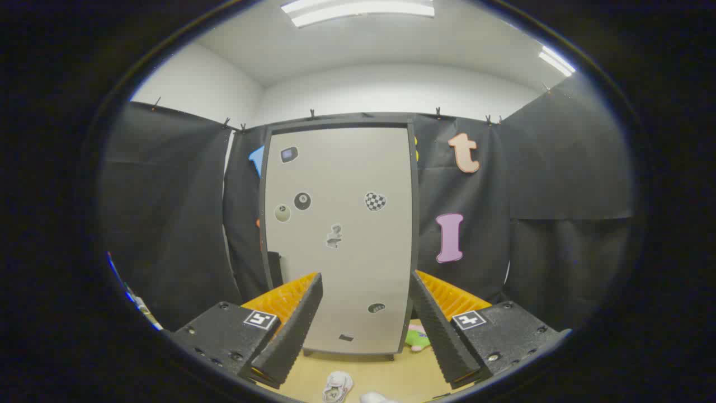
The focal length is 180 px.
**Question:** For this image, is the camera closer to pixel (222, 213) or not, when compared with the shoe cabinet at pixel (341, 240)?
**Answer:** nope

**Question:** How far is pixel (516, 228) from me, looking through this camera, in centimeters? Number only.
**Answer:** 71.1

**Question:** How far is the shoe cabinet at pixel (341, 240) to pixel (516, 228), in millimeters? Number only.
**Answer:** 902

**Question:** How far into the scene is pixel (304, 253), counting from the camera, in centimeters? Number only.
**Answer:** 41.5

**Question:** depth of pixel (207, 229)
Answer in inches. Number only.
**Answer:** 37.1

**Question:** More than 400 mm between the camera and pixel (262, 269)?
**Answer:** yep

